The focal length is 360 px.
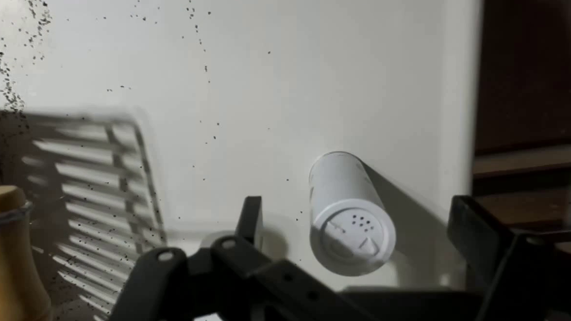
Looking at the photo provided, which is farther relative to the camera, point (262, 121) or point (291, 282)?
point (262, 121)

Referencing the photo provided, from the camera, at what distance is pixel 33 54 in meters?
0.246

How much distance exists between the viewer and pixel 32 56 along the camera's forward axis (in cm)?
24.7

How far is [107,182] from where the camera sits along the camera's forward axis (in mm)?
270

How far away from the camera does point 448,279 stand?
0.275 m

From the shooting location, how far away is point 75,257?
290mm

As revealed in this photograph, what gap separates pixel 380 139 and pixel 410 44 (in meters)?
0.064

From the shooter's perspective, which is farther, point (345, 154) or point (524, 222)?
point (524, 222)

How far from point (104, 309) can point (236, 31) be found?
25.3cm

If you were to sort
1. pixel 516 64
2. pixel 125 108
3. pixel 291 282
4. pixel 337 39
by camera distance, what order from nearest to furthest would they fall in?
1. pixel 291 282
2. pixel 337 39
3. pixel 125 108
4. pixel 516 64

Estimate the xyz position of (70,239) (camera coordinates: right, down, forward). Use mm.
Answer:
(-171, 63, 285)

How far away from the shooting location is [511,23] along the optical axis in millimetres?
1069

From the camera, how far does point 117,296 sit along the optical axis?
0.298 meters

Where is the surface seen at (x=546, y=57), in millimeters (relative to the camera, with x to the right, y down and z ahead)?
(801, -316, 1083)

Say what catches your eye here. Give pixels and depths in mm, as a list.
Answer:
- white container [349,221]: 170 mm
- wooden handle [14,264]: 142 mm

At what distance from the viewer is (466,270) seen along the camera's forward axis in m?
0.272

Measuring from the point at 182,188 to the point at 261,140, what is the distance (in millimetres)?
71

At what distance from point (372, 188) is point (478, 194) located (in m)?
1.128
